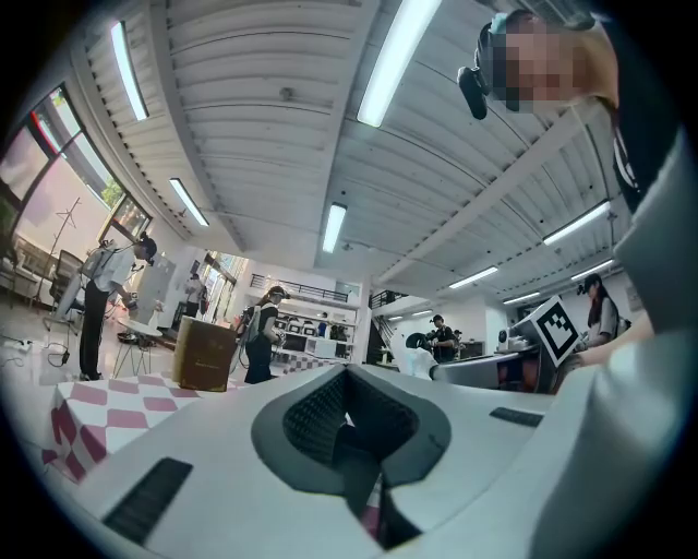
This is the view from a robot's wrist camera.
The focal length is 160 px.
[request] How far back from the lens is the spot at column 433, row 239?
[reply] about 2.66 m
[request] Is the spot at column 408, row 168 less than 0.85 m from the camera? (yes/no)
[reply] no
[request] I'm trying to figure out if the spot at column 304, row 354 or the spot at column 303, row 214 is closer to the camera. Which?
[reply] the spot at column 304, row 354
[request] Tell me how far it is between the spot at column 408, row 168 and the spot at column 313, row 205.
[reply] about 1.48 m
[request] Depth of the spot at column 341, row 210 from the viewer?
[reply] about 1.97 m
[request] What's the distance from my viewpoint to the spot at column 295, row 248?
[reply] about 3.70 m
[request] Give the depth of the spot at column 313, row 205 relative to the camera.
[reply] about 2.44 m
